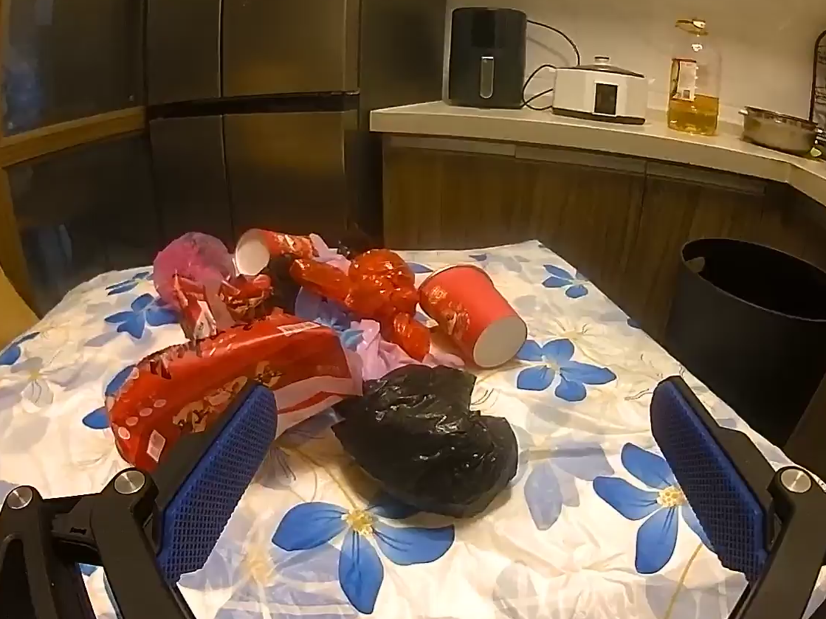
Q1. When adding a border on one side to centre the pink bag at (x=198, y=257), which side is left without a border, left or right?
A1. right

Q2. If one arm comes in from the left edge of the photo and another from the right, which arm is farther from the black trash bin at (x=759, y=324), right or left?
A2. left

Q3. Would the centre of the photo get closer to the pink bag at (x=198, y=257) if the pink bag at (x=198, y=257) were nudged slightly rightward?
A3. yes

